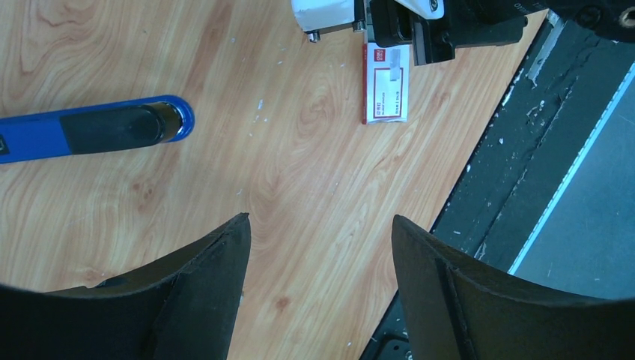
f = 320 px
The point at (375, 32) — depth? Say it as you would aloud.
Sixteen centimetres.
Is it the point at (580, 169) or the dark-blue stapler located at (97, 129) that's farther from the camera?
The point at (580, 169).
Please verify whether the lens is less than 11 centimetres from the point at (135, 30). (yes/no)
No.
